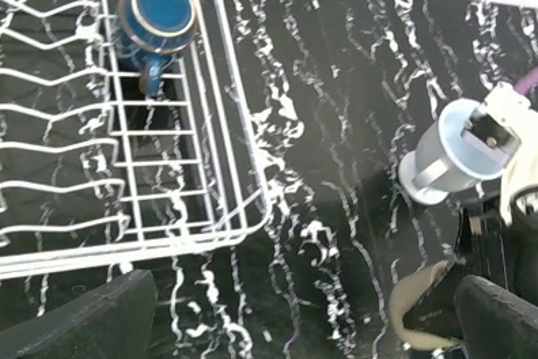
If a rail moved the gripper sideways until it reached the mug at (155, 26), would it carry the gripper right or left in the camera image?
left
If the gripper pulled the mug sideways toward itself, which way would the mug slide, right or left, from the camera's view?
right
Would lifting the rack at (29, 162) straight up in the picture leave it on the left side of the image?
yes
